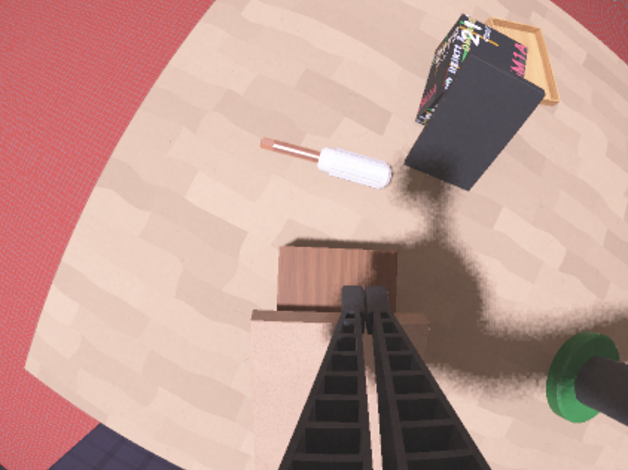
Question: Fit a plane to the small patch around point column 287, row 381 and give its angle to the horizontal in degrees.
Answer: 17

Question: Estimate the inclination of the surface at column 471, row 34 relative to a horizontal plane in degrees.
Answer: 0

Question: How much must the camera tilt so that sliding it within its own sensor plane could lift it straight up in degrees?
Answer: 84

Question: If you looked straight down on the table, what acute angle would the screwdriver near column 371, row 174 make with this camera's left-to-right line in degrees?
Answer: 15

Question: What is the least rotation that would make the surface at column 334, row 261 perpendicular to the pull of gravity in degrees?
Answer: 0

